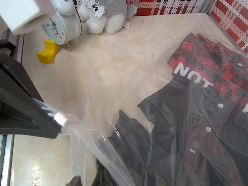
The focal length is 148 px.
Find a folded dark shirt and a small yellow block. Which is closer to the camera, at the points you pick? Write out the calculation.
Folded dark shirt: at (201, 145), depth ≈ 30.6 cm
Small yellow block: at (46, 52), depth ≈ 42.4 cm
Comparison: 30.6 < 42.4
Closer: folded dark shirt
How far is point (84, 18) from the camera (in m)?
0.48
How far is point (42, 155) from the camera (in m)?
0.30
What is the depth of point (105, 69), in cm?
43.5
